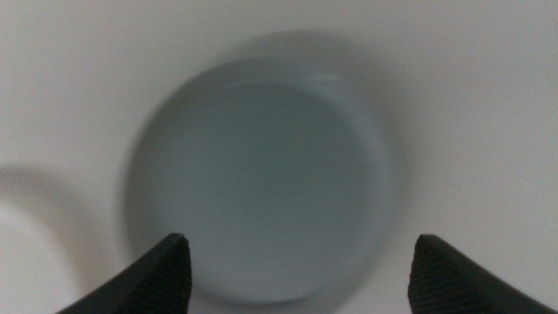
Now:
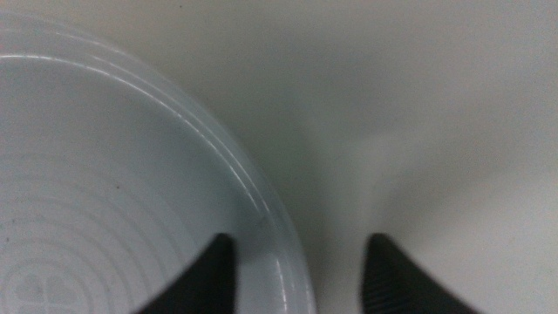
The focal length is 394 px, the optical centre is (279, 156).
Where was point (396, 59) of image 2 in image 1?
[427, 105]
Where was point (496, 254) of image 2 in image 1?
[471, 202]
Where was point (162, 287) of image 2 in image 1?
on the gripper
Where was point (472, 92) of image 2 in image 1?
[461, 122]
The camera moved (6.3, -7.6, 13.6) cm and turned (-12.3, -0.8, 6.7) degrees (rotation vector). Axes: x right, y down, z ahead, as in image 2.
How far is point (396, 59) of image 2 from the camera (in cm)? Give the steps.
Same point in image 1: (427, 105)
Lens distortion: small
Corrected for the turn = (427, 105) rotated by (12.3, 0.8, -6.7) degrees = (430, -4)
Parallax in y = -4 − 59 = -63 px
Pixels from centre = -4 − 156 = -160 px
Depth = (focal length × move down − pixels from centre × move ahead) / parallax = (394 × (-7.6) − (-160) × 13.6) / (-63) = (-2994.4 − (-2176)) / (-63) = -818.4 / (-63) = 13.0 cm
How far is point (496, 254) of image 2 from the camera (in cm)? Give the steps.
Same point in image 1: (471, 202)
Lens distortion: small
Corrected for the turn = (471, 202) rotated by (12.3, 0.8, -6.7) degrees = (478, 94)
Parallax in y = 94 − 254 = -160 px
Pixels from centre = 94 − 156 = -62 px
Depth = (focal length × move down − pixels from centre × move ahead) / parallax = (394 × (-7.6) − (-62) × 13.6) / (-160) = (-2994.4 − (-843.2)) / (-160) = -2151.2 / (-160) = 13.4 cm
